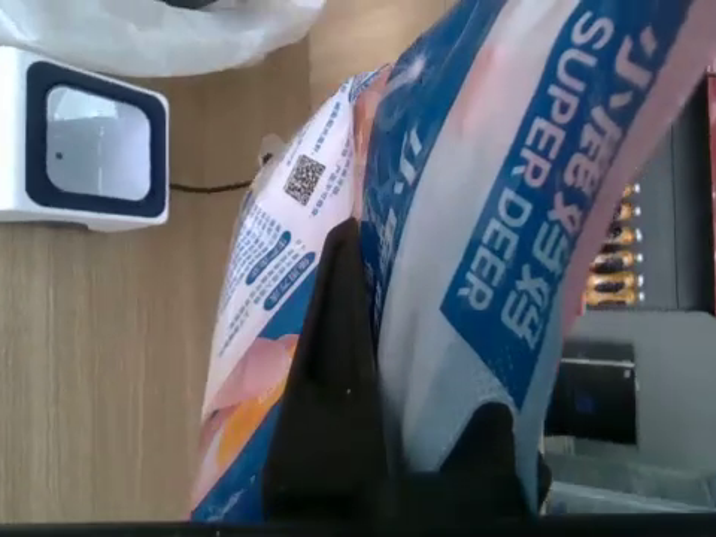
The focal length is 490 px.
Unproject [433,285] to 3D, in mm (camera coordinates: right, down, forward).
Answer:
(10, 2, 69)

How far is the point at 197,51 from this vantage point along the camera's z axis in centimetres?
34.5

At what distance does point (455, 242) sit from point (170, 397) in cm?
41.5

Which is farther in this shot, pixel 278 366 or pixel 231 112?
pixel 231 112

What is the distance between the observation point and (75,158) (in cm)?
28.3

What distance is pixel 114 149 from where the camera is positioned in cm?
30.4

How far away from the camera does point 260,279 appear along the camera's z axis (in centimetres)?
12.1

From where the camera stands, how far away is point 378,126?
0.285 feet

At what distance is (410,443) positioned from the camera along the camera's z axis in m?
0.07

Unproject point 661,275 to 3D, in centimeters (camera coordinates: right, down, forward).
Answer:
(111.0, 2.4, 184.8)

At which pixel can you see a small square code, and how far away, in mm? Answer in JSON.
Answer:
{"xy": [303, 178], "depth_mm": 125}

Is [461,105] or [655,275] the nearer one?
[461,105]

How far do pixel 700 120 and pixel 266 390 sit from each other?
2044 mm

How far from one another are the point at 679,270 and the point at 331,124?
206.0cm

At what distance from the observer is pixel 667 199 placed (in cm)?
182.9

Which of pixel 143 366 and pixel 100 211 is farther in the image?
pixel 143 366

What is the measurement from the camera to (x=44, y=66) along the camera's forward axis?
0.27 m

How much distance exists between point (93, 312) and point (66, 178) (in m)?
0.12
